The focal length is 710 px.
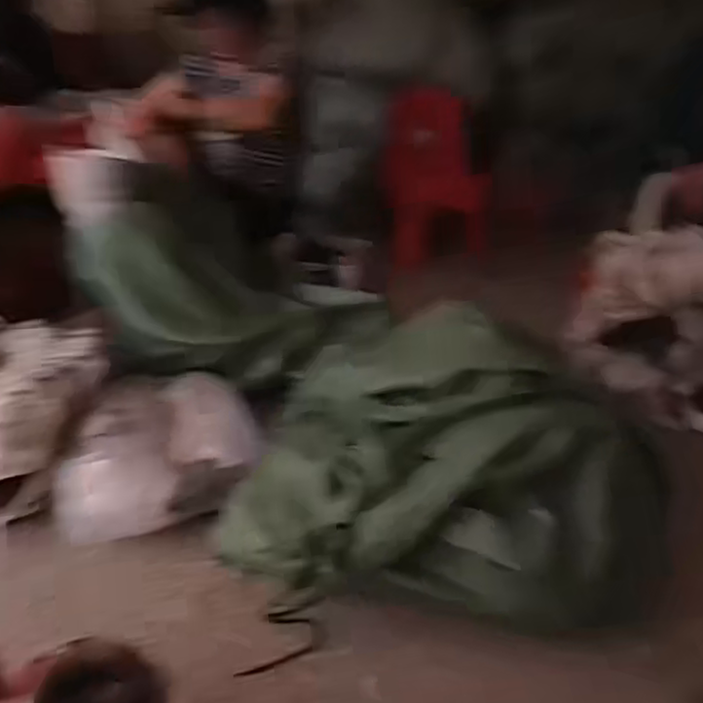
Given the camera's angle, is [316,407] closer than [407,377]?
No

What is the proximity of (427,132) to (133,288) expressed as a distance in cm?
105.8

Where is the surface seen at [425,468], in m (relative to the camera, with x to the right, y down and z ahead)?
(0.106, 0.167, 1.016)

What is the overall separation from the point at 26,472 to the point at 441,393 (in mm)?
711

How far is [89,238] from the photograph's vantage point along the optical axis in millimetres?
1561

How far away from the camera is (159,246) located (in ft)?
5.380

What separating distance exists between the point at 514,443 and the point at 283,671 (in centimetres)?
46.6

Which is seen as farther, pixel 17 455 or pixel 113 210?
pixel 113 210

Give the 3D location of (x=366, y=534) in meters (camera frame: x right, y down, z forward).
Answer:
(0.022, 0.264, 1.030)

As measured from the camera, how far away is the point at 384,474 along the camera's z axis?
3.374ft

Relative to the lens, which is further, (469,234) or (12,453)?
(469,234)

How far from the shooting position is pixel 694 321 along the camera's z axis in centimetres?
164.3

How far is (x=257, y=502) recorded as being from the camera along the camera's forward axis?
112.9cm

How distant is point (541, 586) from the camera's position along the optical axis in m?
1.030

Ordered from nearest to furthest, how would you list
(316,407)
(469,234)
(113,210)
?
(316,407) → (113,210) → (469,234)

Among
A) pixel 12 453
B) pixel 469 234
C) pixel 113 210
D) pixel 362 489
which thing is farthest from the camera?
pixel 469 234

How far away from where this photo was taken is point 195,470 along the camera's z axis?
1.254 m

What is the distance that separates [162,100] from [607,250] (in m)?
1.113

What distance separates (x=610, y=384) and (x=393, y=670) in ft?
3.426

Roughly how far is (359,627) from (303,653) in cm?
10.1

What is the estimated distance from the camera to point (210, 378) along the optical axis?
1465mm

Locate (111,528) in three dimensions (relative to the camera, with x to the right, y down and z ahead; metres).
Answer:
(-0.413, 0.304, 1.226)

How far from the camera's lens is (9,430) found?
3.868ft
